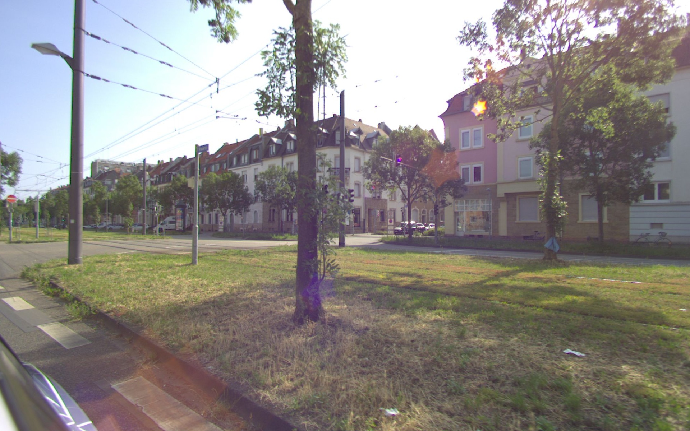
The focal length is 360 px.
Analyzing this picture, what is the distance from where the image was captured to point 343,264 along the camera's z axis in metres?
11.6

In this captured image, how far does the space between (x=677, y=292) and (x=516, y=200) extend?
27073mm

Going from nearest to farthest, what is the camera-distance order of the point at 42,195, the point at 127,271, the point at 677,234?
the point at 127,271 → the point at 677,234 → the point at 42,195

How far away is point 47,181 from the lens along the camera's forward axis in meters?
33.7

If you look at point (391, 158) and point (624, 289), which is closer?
point (624, 289)

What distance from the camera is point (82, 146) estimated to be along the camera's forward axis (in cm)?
1068

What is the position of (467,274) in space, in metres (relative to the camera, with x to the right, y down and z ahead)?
(3.28, 1.50, 9.21)

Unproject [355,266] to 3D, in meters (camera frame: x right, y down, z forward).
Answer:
(0.51, 1.59, 11.19)

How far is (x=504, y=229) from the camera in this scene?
32778 mm

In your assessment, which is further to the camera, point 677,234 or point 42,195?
point 42,195

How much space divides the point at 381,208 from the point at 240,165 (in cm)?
2763

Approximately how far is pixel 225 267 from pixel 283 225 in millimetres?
42058

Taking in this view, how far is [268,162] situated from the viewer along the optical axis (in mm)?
57860

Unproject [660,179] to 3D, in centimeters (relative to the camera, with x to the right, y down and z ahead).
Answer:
(2310, -246, 2581)

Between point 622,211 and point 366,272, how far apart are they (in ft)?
89.0

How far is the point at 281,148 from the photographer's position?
188 ft

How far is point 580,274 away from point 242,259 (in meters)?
11.1

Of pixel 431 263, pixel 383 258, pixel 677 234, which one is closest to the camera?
pixel 431 263

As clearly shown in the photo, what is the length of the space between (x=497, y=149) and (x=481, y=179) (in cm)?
325

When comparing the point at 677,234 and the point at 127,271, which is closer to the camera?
the point at 127,271

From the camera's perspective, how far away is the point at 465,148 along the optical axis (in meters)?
35.8

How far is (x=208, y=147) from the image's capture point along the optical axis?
10333mm

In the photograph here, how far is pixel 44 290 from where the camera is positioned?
25.7ft
